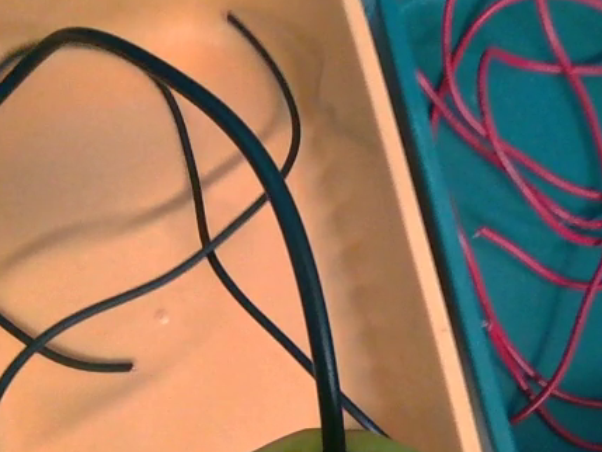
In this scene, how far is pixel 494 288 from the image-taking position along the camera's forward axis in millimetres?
219

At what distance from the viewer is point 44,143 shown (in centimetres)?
20.7

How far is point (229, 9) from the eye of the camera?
209 millimetres

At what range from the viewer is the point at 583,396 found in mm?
217

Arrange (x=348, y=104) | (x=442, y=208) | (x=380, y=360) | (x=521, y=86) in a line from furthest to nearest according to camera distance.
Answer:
1. (x=521, y=86)
2. (x=380, y=360)
3. (x=348, y=104)
4. (x=442, y=208)

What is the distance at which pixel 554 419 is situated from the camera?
0.702ft

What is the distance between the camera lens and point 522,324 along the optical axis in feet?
0.717

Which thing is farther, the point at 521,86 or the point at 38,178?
the point at 521,86

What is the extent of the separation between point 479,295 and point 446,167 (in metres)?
0.054

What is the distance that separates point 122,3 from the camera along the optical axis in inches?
7.93

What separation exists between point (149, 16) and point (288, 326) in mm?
126

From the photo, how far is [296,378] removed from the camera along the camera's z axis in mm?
204

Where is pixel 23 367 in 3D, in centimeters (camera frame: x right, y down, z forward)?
(-9.7, 5.0, 19.3)

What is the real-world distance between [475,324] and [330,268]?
0.071 meters

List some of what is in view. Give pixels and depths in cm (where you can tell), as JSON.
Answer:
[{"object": "black cable", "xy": [288, 207]}, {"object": "orange tray", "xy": [406, 221], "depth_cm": 15.4}]

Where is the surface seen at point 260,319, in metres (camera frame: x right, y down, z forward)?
(-0.015, 0.035, 0.205)

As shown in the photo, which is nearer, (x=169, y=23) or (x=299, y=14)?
(x=299, y=14)

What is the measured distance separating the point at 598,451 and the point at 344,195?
14.9cm
